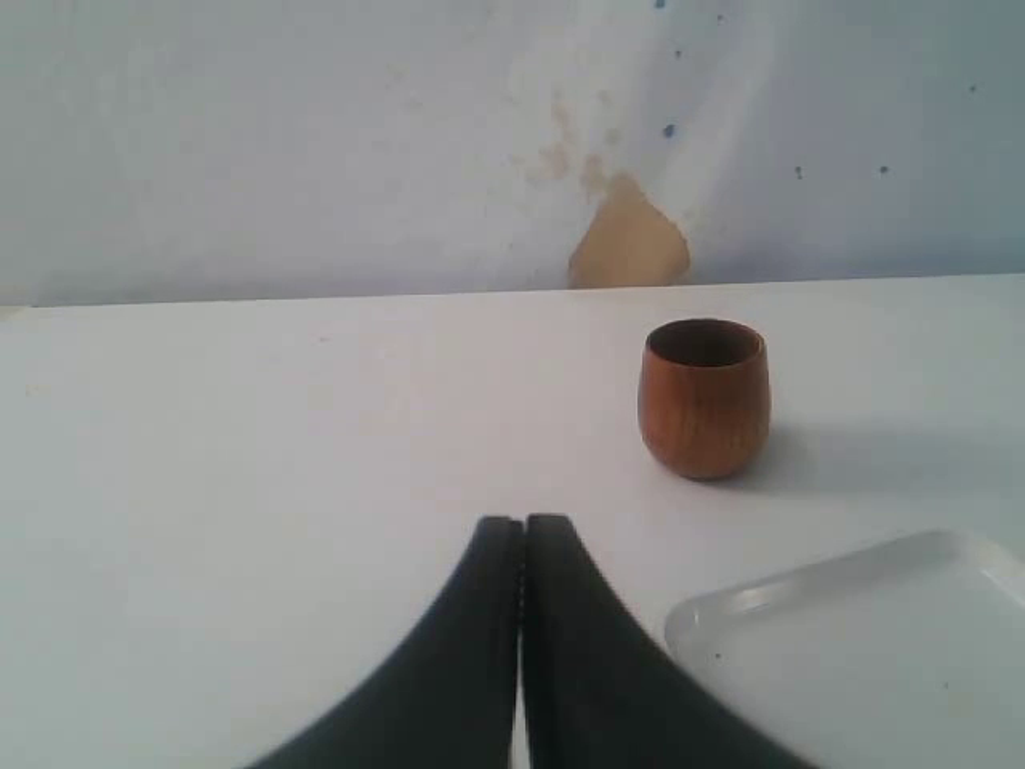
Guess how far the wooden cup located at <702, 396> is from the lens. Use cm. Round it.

41 centimetres

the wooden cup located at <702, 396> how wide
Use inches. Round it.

3 inches

